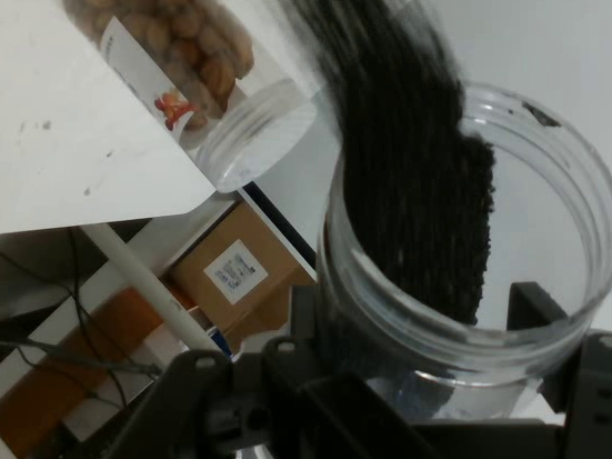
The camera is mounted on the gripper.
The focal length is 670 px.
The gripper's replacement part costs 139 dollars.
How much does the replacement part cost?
139 dollars
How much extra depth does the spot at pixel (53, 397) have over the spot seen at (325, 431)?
~123.0cm
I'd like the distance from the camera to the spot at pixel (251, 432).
~13.7cm
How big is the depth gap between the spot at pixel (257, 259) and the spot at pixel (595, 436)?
~124.2cm
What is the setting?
It's an indoor workspace with white surfaces, boxes and cables.
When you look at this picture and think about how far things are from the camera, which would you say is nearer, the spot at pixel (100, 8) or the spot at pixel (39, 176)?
the spot at pixel (100, 8)
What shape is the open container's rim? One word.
Round
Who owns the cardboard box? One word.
Unknown
